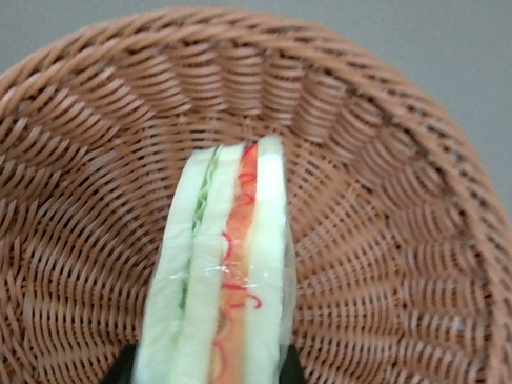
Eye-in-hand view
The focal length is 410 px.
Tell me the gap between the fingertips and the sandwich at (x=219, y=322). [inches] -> 1.0 inches
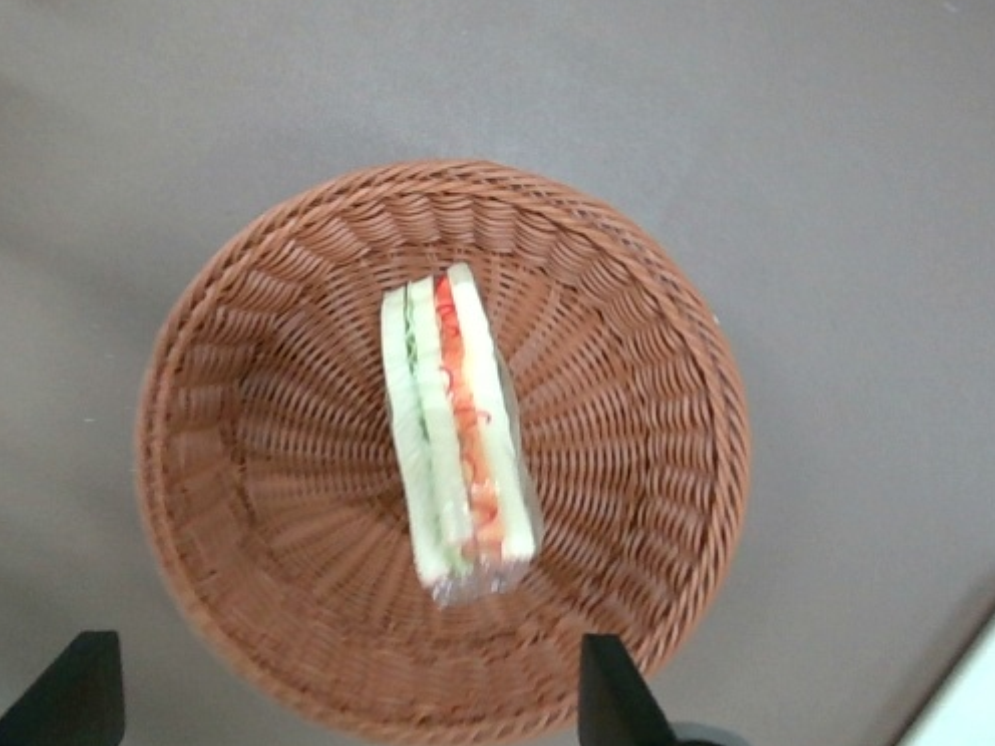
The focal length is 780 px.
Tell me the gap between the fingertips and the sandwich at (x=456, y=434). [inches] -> 6.5 inches
